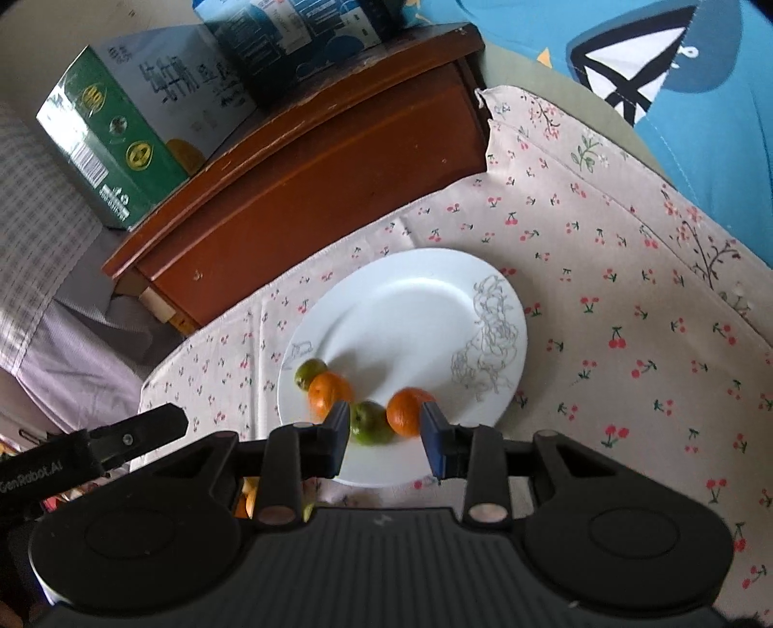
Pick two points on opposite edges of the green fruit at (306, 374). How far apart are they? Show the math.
Physical size ≈ 2.7 cm
Endpoints: (297, 385), (321, 360)
Size in the image = √((321 − 297)² + (385 − 360)²) = 35 px
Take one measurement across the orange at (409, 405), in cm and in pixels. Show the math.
Physical size ≈ 3.0 cm
Endpoints: (396, 433), (418, 388)
Size in the image = √((418 − 396)² + (433 − 388)²) = 50 px
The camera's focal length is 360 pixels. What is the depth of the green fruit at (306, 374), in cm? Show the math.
Depth = focal length × physical size / size in the image = 360 × 2.7 / 35 = 27.8 cm
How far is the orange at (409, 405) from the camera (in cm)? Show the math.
Depth = focal length × physical size / size in the image = 360 × 3.0 / 50 = 21.6 cm
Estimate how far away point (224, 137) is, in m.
0.381
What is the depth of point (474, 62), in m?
0.286
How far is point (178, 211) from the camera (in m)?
0.316
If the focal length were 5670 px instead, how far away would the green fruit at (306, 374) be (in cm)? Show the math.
Depth = focal length × physical size / size in the image = 5670 × 2.7 / 35 = 437.4 cm
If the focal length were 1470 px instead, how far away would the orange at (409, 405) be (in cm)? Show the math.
Depth = focal length × physical size / size in the image = 1470 × 3.0 / 50 = 88.2 cm
